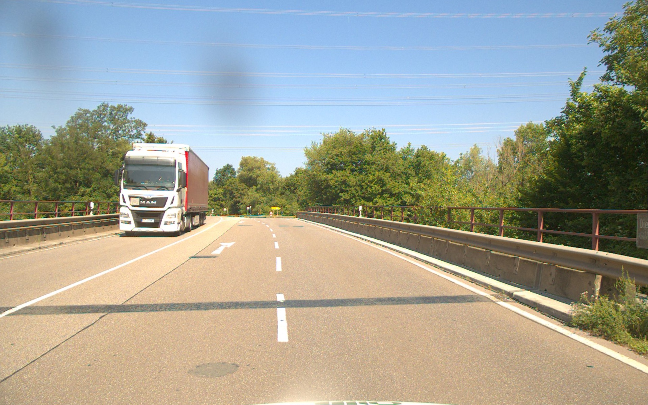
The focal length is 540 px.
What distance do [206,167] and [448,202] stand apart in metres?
23.6

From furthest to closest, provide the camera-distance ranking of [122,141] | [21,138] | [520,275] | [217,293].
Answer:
[122,141], [21,138], [520,275], [217,293]

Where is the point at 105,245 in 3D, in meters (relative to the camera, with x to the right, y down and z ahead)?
(-7.64, 1.50, 18.55)

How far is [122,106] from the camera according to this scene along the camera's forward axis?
59.8m

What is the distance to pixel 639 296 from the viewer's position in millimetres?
6764

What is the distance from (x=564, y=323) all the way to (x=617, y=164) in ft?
24.0

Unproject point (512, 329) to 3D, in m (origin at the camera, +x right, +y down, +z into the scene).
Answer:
(2.21, 1.51, 6.58)

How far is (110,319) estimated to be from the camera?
6986 mm

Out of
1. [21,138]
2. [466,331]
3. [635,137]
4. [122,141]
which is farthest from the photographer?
[122,141]

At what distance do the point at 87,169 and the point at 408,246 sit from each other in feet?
157

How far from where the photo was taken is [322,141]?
71.0 m

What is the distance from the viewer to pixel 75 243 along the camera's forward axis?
62.8 ft

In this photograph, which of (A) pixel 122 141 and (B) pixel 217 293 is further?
(A) pixel 122 141

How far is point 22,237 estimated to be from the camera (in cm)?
1673

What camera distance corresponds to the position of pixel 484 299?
8.65 meters

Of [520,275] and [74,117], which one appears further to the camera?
[74,117]

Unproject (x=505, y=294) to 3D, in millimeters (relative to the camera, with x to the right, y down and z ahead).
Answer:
(2887, 1489, 8946)

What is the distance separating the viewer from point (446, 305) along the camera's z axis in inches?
319

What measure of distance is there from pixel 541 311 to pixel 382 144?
2371 inches

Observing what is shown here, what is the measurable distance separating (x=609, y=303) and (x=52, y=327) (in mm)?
6712

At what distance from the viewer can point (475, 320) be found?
23.5 ft

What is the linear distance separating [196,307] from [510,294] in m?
5.03

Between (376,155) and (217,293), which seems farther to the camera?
(376,155)
